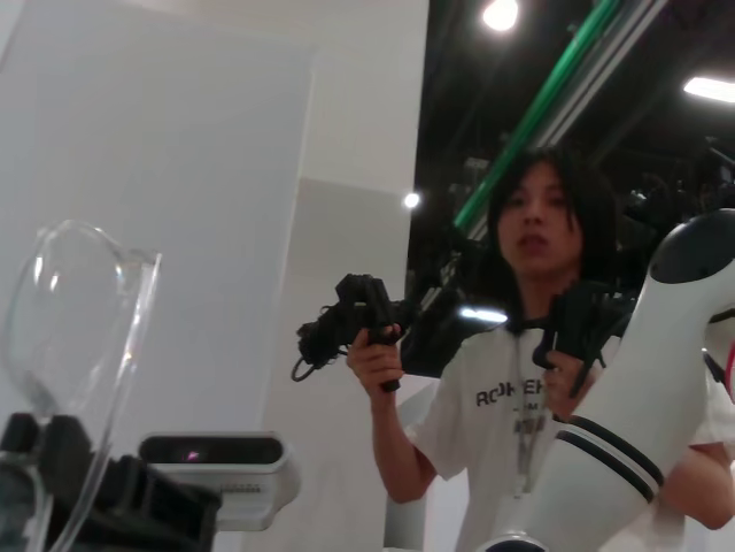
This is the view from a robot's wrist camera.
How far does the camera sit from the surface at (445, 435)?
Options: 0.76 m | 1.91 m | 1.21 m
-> 1.21 m
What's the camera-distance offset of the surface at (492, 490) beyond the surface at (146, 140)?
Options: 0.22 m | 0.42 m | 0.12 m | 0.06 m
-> 0.22 m
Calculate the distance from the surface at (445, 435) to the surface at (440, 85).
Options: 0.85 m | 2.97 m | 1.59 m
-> 2.97 m
